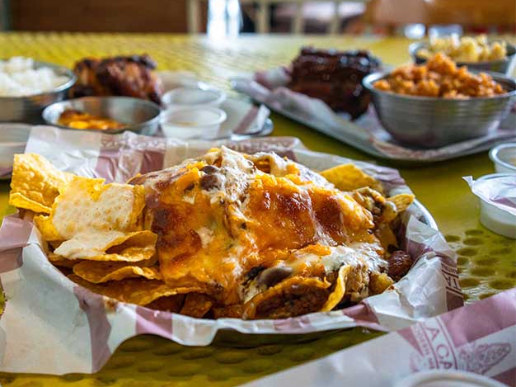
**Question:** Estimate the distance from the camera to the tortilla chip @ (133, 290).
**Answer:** Looks like 0.649 m.

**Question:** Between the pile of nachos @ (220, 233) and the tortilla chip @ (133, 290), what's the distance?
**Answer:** They're about 0.065 m apart.

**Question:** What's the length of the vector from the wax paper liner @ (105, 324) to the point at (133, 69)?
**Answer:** I get 0.435 m.

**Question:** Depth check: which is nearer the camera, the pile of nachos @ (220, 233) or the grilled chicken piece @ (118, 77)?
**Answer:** The pile of nachos, it seems.

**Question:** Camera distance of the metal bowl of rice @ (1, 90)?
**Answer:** The metal bowl of rice @ (1, 90) sits about 0.942 m away.

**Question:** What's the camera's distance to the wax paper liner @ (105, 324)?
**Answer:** It's about 0.611 m away.

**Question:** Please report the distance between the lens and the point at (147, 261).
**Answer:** It's roughly 0.663 m from the lens.

